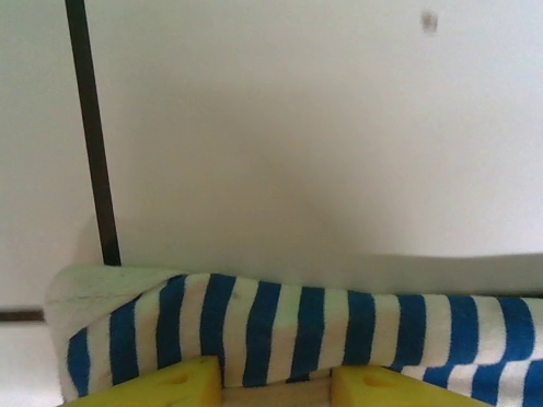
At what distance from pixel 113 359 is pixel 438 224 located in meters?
0.073

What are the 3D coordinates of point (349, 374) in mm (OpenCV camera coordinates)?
(15, 33, 81)

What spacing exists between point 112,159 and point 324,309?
5.4 cm

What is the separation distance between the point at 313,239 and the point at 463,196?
31mm

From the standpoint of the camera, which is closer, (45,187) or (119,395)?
(119,395)

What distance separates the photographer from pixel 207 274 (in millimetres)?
91

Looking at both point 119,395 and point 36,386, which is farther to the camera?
point 36,386

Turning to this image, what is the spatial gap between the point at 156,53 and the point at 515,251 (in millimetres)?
82

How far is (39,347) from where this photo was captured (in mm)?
99

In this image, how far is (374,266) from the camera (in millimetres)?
90

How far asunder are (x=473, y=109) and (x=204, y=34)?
0.054 metres

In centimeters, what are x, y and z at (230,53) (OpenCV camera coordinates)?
(-0.8, -2.9, 8.5)

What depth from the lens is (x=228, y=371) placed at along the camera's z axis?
9.0cm

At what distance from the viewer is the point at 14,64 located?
0.088 meters

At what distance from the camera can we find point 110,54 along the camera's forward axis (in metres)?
0.087

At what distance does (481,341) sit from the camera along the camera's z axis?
0.085 m

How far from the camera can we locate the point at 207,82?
8.6 cm

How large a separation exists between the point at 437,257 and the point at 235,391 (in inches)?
2.01

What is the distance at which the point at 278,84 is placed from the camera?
85 mm

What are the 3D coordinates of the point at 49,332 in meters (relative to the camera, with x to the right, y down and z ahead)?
(-0.051, 0.030, 0.098)
